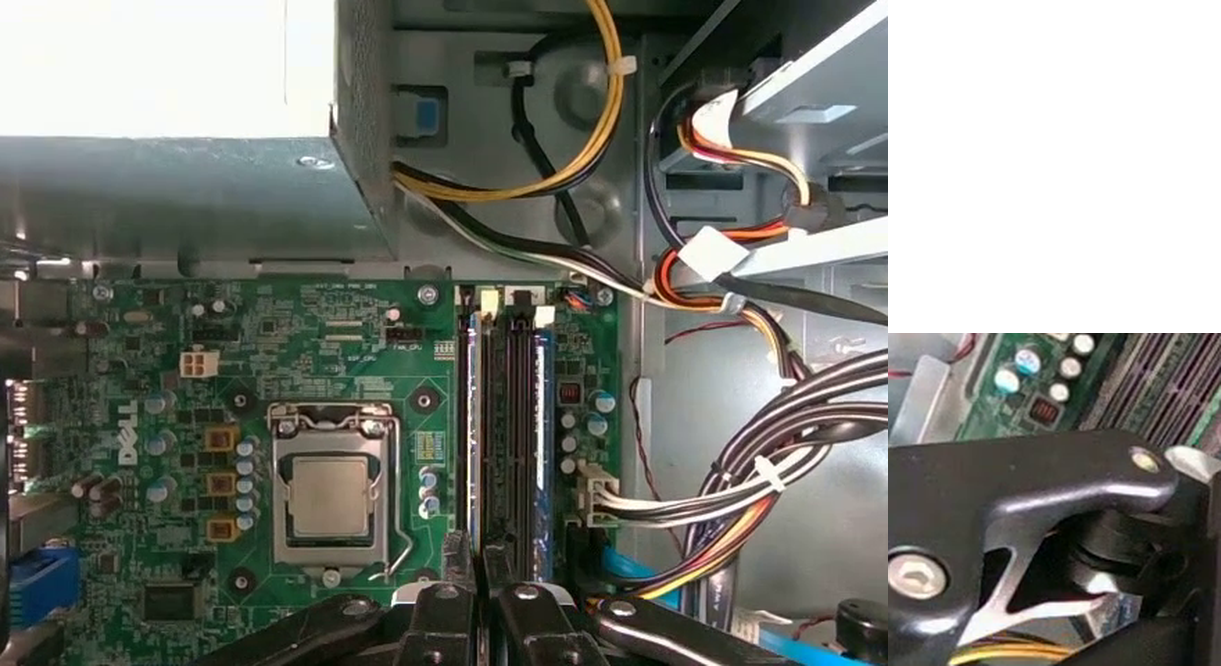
How far off is point x=986, y=484 from whoever took this picture?
a. 20.8 cm
b. 14.2 cm
c. 30.6 cm
d. 9.6 cm
d.
Roughly how far is point x=1113, y=663 from point x=1134, y=369 in the actual scene?
a. 9.4 cm
b. 14.4 cm
b.
Point x=974, y=563: more than 20 cm from the lens or not?
a. Yes
b. No
b.
How far does the camera sit from point x=1094, y=510?
a. 18.1 cm
b. 11.2 cm
c. 7.0 cm
b.
which is deeper point x=1134, y=369 or point x=996, y=560
a. point x=996, y=560
b. point x=1134, y=369
b.
Find the depth of point x=1165, y=536.
a. 11.5 cm
b. 3.1 cm
c. 6.0 cm
d. 1.6 cm
a.
